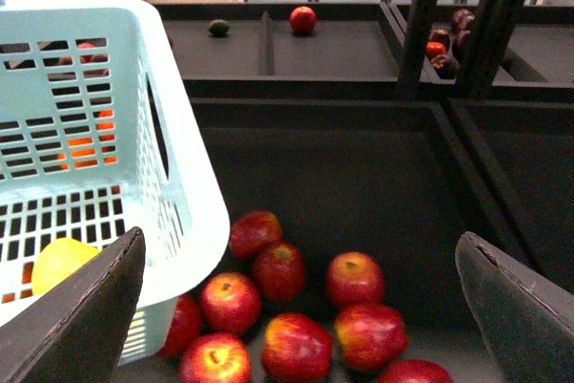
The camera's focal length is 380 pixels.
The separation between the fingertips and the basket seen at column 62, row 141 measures 34.9 cm.
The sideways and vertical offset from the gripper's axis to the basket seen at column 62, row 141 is 21.4 cm to the left and 10.3 cm down.
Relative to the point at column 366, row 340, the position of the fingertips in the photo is higher.
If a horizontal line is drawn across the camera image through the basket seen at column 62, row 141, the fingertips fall below it.
